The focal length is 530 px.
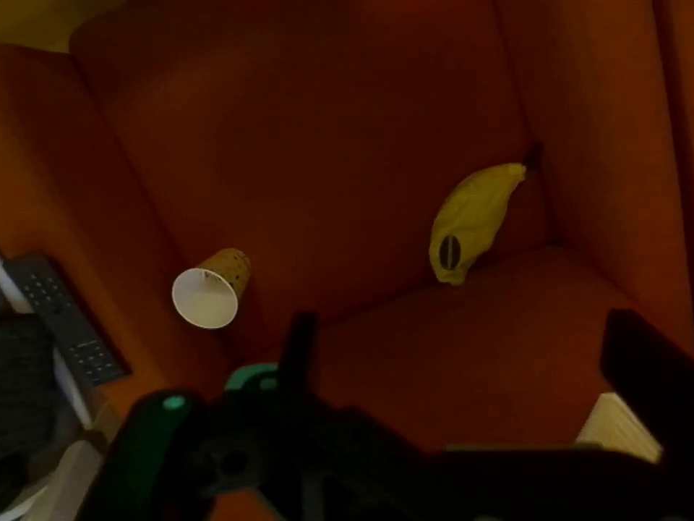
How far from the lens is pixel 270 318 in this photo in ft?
2.756

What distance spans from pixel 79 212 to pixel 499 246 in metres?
0.570

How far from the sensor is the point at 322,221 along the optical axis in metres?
0.785

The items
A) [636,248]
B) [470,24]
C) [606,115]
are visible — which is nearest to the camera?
[606,115]

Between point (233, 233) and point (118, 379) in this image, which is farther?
point (233, 233)

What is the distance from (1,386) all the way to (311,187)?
1.747 ft

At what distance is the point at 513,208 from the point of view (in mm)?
788

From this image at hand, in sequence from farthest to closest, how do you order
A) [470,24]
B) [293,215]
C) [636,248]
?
[293,215], [470,24], [636,248]

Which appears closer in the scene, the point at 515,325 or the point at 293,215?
the point at 515,325

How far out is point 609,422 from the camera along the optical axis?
50.9 cm

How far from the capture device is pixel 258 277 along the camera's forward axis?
2.677 feet

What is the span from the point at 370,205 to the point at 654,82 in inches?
15.08

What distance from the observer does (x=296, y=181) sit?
2.505ft

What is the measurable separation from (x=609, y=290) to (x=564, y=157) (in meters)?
0.179

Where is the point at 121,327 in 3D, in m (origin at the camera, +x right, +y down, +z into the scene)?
(-0.263, 0.078, 0.627)

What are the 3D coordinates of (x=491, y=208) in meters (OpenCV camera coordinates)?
(0.204, -0.073, 0.739)

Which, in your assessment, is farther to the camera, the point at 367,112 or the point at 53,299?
the point at 367,112

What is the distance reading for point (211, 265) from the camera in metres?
0.703

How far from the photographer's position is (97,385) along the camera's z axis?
0.638 metres

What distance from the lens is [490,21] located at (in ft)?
2.306

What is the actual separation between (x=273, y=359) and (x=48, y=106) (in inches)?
17.65

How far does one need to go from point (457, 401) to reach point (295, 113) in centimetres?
43.3

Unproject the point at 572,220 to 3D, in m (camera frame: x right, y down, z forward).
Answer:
(0.316, -0.056, 0.735)
